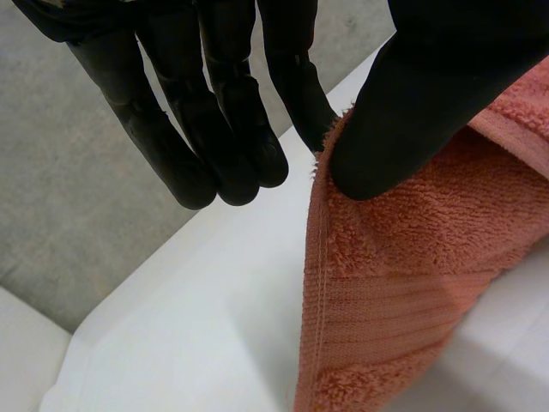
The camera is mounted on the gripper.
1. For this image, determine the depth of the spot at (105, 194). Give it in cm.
Approx. 57 cm.
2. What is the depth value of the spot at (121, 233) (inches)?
Approx. 23 in.
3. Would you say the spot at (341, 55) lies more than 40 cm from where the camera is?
Yes.
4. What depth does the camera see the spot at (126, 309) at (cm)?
Approx. 48 cm.
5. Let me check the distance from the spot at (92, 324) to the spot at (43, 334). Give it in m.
Approx. 0.07 m.
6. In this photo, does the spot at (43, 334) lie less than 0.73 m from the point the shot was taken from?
Yes.
